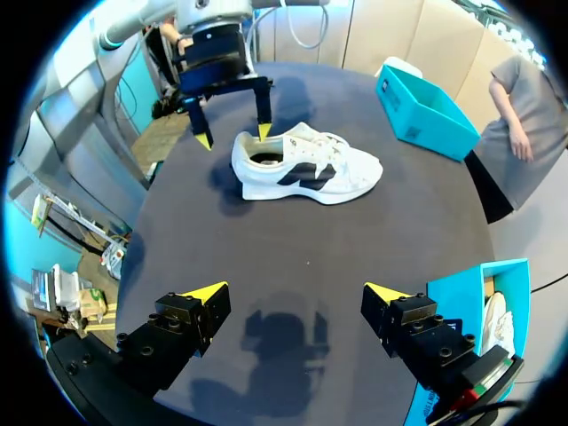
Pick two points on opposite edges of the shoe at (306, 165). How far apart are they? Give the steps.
Physical size: about 12.8 cm
Edge pixels: (304, 196), (309, 126)
Size in the image = sqrt((309 - 304)^2 + (196 - 126)^2) = 70 px
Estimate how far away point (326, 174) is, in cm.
30.9
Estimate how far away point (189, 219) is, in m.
0.329
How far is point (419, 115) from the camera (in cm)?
37.0
